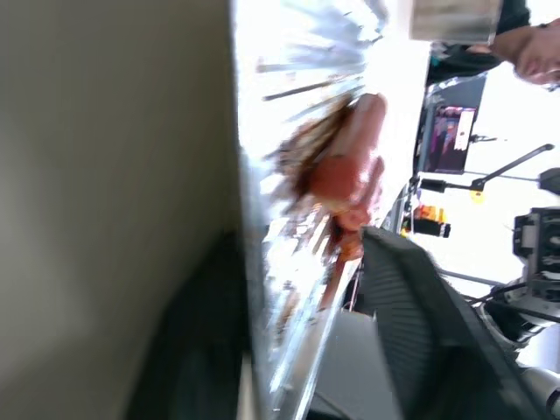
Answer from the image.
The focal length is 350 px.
**Question:** Estimate the true distance between the spot at [352, 199] and the spot at [413, 286].
[A] 2.0 inches
[B] 3.7 inches
**Answer:** [A]

**Question:** Estimate the real-world distance between the spot at [406, 274] and the spot at [353, 185].
[A] 1.9 inches
[B] 0.9 inches
**Answer:** [A]

**Question:** I want to know how far the spot at [413, 286] is from the camera.
[A] 2.7 inches
[B] 1.0 inches
[C] 1.6 inches
**Answer:** [A]

**Question:** From where this photo was taken, how far away is the spot at [363, 116]?
[A] 5.8 inches
[B] 3.0 inches
**Answer:** [A]

**Question:** Next: the spot at [68, 297] or the spot at [353, 185], which is closer to the camera?
[A] the spot at [353, 185]
[B] the spot at [68, 297]
**Answer:** [B]

**Question:** Tell me the distance from the camera to the spot at [352, 199].
[A] 4.6 inches
[B] 8.1 inches
**Answer:** [A]

